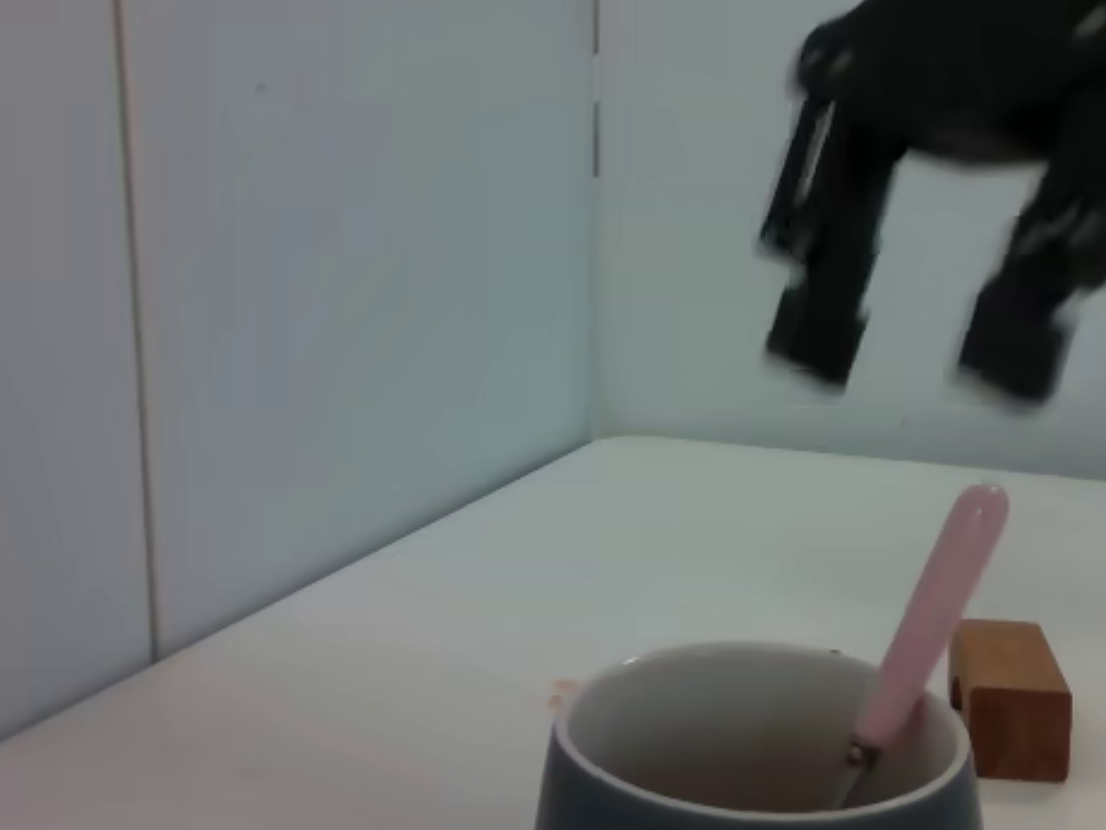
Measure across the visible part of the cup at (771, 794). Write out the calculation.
Actual span: about 7.6 cm
Opposite edges: (541, 794), (975, 794)
Apparent span = 975 - 541 = 434 px
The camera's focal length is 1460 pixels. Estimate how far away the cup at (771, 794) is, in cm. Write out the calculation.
Distance = focal length * actual span / apparent span = 1460 * 7.6 / 434 = 25.6 cm
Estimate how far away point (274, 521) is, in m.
0.592
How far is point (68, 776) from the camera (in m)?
0.450
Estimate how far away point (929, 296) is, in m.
0.809
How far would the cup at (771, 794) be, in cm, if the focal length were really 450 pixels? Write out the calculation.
Distance = focal length * actual span / apparent span = 450 * 7.6 / 434 = 7.9 cm
